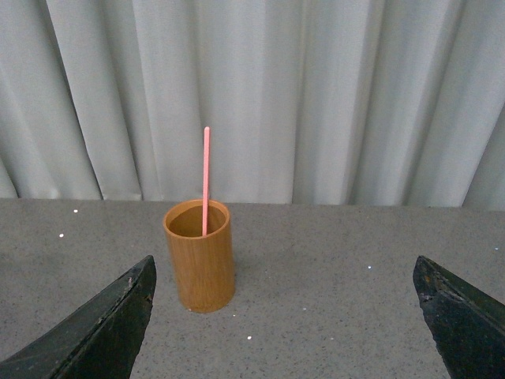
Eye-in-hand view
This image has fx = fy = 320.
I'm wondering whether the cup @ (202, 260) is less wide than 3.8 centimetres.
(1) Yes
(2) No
(2)

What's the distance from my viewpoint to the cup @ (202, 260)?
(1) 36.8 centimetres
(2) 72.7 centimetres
(1)

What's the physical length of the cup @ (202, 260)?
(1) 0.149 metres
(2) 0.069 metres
(1)

